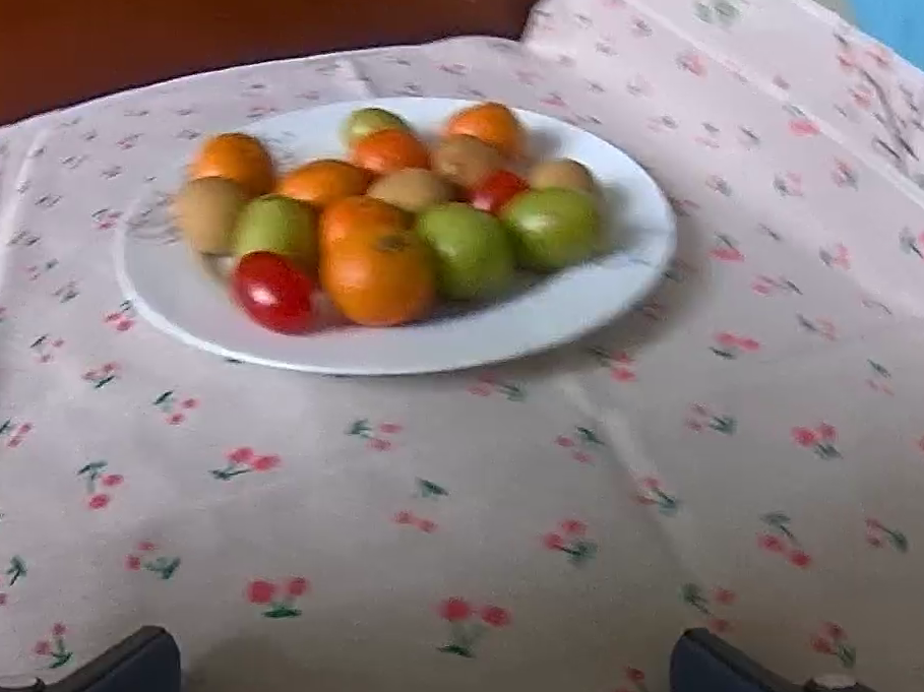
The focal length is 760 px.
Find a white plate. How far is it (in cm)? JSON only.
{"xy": [170, 286], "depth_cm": 23.2}
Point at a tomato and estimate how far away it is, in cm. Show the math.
Location: (271, 290)
Opposite edges: (259, 323), (292, 263)
Apparent size = sqrt((292 - 259)^2 + (323 - 263)^2) = 68 px
True size ≈ 1.9 cm
Distance from the camera = focal length * true size / apparent size = 760 * 1.9 / 68 = 21.2 cm
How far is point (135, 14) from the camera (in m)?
0.354
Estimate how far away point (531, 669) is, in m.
0.152
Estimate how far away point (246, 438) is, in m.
0.202
